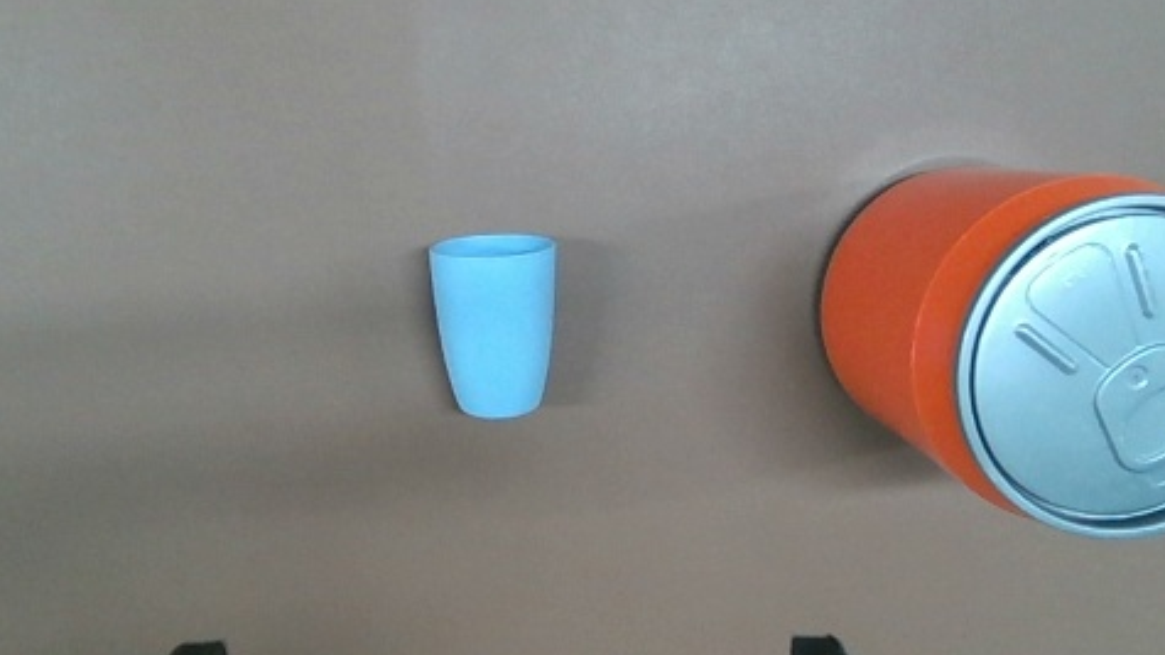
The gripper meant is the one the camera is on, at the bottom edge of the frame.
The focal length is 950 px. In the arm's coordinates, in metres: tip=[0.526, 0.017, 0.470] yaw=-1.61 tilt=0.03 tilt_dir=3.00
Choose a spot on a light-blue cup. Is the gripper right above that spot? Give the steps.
Light-blue cup: at (496, 280)
Spot straight below the gripper: (552, 302)
Gap right in the picture: about -0.033 m
Gap up in the picture: about 0.017 m
Picture right, in the arm's axes = (cos(yaw), sin(yaw)) = (cos(-1.61), sin(-1.61)) = (-0.039, -0.999)
Picture up, in the arm's axes = (-sin(yaw), cos(yaw)) = (0.999, -0.039)
Move = gap right * picture right + gap up * picture up = -0.033 * (-0.039, -0.999) + 0.017 * (0.999, -0.039) = (0.018, 0.032) m
Target = tip + move = (0.526, 0.017) + (0.018, 0.032) = (0.544, 0.049) m
Length of the move = sqrt(0.018^2 + 0.032^2) = 0.037 m
Lined up (within 0.02 m)? 0.037 >= 0.02, so no
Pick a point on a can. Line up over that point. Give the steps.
Can: at (1077, 339)
Spot straight below the gripper: (552, 302)
Gap right in the picture: about 0.245 m
Gap up in the picture: about 0.001 m
Picture right, in the arm's axes = (cos(yaw), sin(yaw)) = (cos(-1.61), sin(-1.61)) = (-0.039, -0.999)
Picture up, in the arm's axes = (-sin(yaw), cos(yaw)) = (0.999, -0.039)
Move = gap right * picture right + gap up * picture up = 0.245 * (-0.039, -0.999) + 0.001 * (0.999, -0.039) = (-0.009, -0.245) m
Target = tip + move = (0.526, 0.017) + (-0.009, -0.245) = (0.517, -0.228) m
Length of the move = sqrt((-0.009)^2 + (-0.245)^2) = 0.245 m
Already lined up (within 0.02 m)? 0.245 >= 0.02, so no
